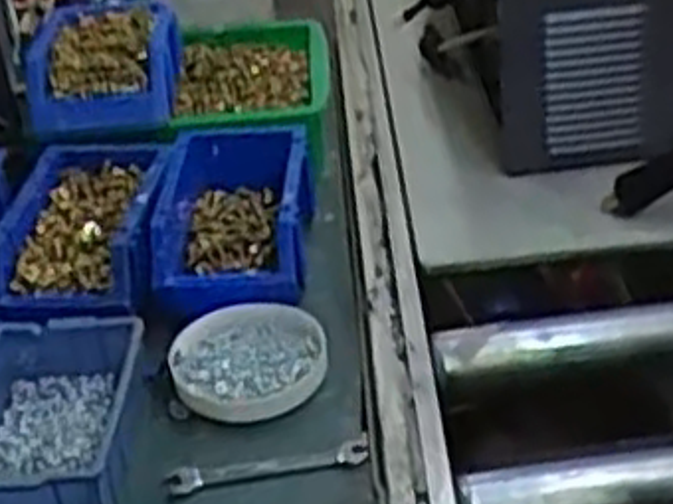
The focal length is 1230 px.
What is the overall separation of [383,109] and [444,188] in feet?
0.481

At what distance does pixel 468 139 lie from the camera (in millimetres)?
1198

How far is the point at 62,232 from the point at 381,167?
0.339 metres

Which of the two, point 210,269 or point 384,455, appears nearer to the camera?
point 384,455

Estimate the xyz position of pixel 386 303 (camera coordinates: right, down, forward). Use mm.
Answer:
(39, 40, 960)

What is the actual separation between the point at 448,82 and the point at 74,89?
0.415 metres

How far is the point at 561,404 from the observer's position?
97.5 cm

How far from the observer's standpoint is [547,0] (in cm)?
105.4

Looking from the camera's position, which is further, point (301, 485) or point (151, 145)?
point (151, 145)

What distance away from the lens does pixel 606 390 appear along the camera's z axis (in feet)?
3.171

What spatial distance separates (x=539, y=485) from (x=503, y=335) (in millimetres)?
158

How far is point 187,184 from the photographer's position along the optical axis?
39.08 inches

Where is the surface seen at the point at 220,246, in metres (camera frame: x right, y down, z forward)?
(-0.089, -0.005, 0.966)

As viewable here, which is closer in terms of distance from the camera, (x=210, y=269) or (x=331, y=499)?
(x=331, y=499)

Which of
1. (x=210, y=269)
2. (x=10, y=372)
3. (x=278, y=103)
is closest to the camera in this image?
(x=10, y=372)

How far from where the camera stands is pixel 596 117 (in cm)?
111.4

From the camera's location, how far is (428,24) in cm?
134.8

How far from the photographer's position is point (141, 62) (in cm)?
106.4

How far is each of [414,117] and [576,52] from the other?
238 mm

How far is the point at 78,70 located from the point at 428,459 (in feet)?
1.529

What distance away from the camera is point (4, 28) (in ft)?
3.984

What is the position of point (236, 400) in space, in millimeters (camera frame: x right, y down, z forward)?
(-65, 97, 820)

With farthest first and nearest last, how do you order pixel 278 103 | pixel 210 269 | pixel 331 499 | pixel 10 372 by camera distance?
1. pixel 278 103
2. pixel 210 269
3. pixel 10 372
4. pixel 331 499
